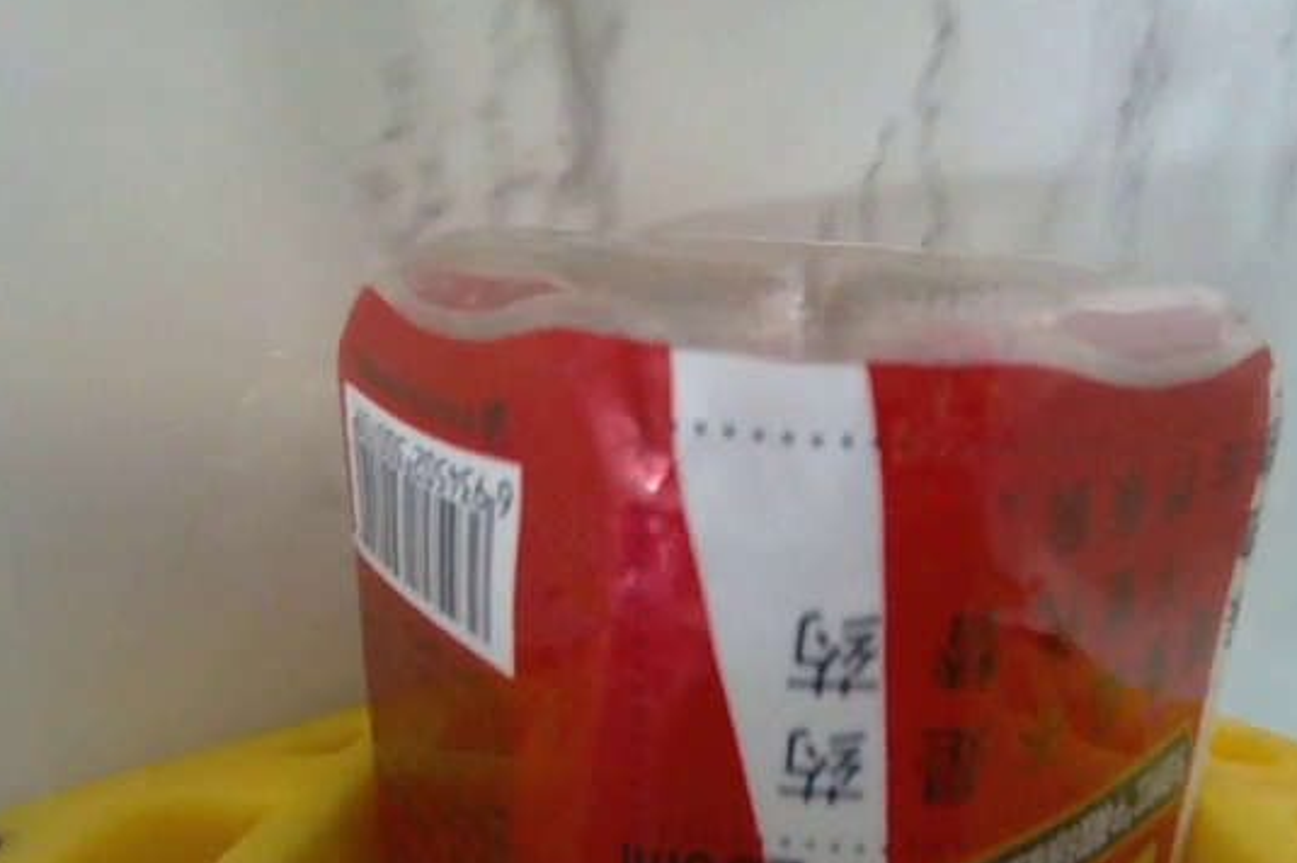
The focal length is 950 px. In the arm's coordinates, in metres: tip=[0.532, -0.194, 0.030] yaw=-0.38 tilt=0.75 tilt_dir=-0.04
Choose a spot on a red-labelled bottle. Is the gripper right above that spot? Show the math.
Red-labelled bottle: pixel (815, 602)
Where the gripper would land: (772, 747)
Gap right in the image ≈ -0.023 m (measured parallel to the ground, though from here the point appears right of the landing spot)
Gap up in the image ≈ 0.034 m
Image right, in the arm's axes = (cos(yaw), sin(yaw)) = (cos(-0.38), sin(-0.38)) = (0.929, -0.371)
Image up, in the arm's axes = (-sin(yaw), cos(yaw)) = (0.371, 0.929)
Move = gap right · image right + gap up · image up = -0.023 · (0.929, -0.371) + 0.034 · (0.371, 0.929) = (-0.009, 0.040) m
New position = tip + move = (0.532, -0.194) + (-0.009, 0.040) = (0.523, -0.154) m
Distance to move = √((-0.009)² + 0.040²) = 0.041 m
Lined up (within 0.02 m)? 0.041 ≥ 0.02, so no
